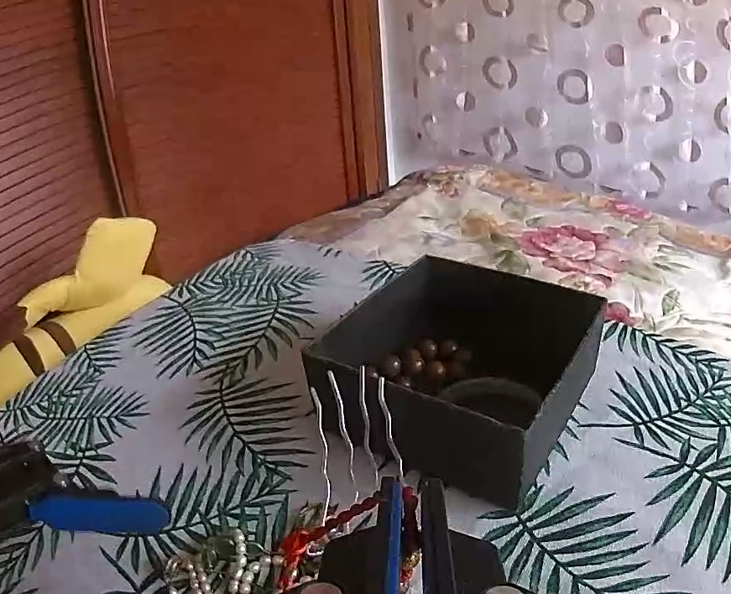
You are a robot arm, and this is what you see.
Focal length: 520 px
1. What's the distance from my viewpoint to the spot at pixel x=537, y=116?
It's roughly 2003 mm from the lens.
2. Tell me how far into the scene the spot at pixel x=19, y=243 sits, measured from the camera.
The depth is 789 mm.
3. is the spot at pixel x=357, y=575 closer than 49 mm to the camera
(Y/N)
N
